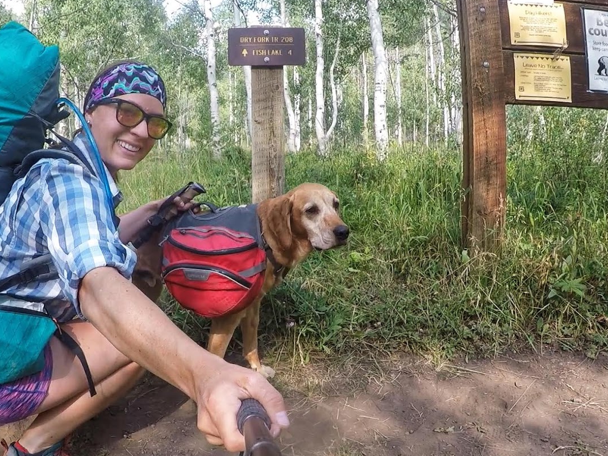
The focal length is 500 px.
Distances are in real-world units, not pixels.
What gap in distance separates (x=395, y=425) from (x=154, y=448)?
119 centimetres

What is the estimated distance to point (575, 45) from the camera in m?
3.30

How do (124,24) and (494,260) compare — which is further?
(124,24)

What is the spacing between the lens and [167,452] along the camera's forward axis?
90.2 inches

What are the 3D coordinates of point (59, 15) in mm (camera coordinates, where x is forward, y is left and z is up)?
(23667, 11826, 10262)

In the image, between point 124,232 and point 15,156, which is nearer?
point 15,156

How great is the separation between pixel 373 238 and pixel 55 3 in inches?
1036

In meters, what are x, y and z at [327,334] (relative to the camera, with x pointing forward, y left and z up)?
(3.04, -0.13, -0.65)

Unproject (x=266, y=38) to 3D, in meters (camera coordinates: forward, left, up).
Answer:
(3.67, 0.28, 1.35)

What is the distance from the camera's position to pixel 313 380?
2819 millimetres

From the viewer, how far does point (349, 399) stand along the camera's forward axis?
268 cm

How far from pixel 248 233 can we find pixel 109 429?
4.02 ft

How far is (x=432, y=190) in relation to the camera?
14.2 feet

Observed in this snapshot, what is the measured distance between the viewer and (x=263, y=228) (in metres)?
2.89

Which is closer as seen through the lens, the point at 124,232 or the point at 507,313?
the point at 124,232

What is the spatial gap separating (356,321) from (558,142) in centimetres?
261

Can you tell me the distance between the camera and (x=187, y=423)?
250cm

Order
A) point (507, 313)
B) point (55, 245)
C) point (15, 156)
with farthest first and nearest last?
point (507, 313)
point (15, 156)
point (55, 245)

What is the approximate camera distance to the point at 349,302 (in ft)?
10.6

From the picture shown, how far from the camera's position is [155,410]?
2.59 m

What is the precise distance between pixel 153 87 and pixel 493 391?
229cm

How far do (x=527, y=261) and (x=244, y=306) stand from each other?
6.08 feet

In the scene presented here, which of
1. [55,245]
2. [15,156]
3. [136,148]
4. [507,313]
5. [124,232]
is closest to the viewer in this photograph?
[55,245]
